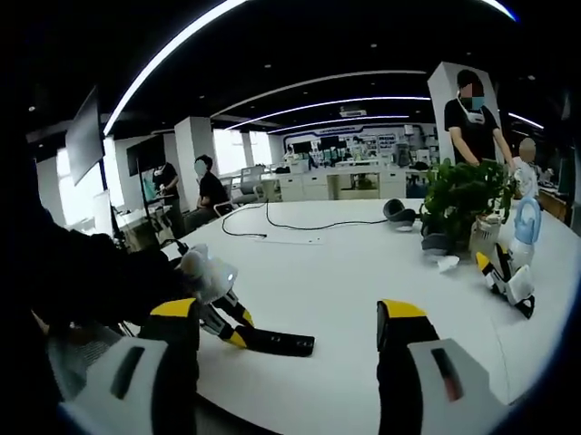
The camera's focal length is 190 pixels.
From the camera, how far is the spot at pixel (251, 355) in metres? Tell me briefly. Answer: Approximately 0.27 metres.
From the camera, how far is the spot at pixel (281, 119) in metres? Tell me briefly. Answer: Approximately 5.60 metres.
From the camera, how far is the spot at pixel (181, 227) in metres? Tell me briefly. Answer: Approximately 2.41 metres.
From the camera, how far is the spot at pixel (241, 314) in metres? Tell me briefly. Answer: Approximately 0.30 metres.
